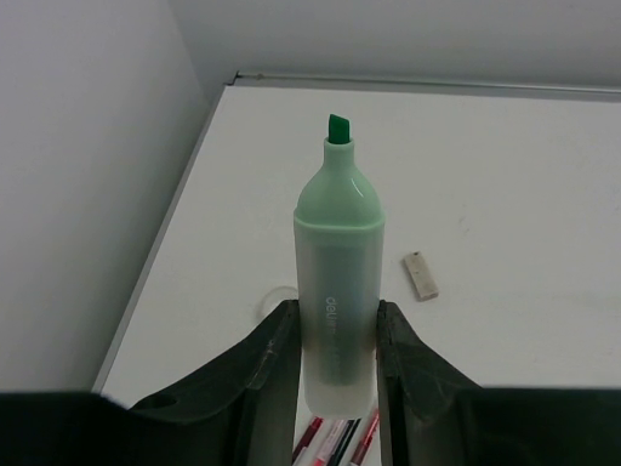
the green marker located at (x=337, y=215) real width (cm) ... 2
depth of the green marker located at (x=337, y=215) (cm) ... 12
